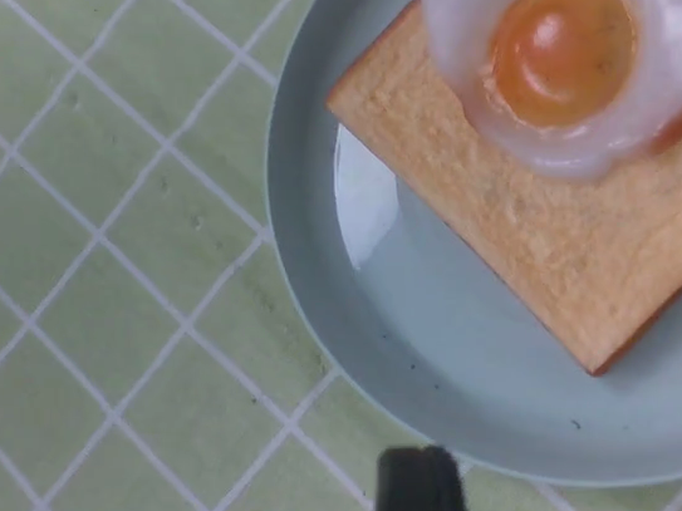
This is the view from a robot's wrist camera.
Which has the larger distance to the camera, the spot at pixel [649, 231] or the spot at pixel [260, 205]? spot at pixel [260, 205]
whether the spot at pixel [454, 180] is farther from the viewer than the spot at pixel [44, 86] no
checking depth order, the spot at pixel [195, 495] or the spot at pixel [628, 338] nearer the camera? spot at pixel [628, 338]
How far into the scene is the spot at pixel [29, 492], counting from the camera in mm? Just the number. 377
